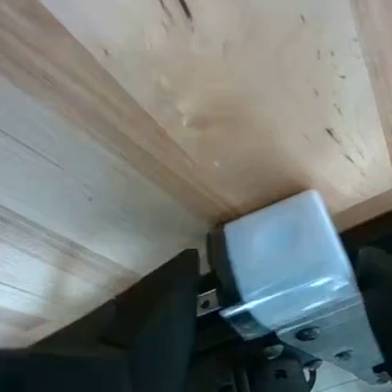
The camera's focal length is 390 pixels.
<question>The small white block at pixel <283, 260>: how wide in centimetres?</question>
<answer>About 2.7 centimetres.</answer>
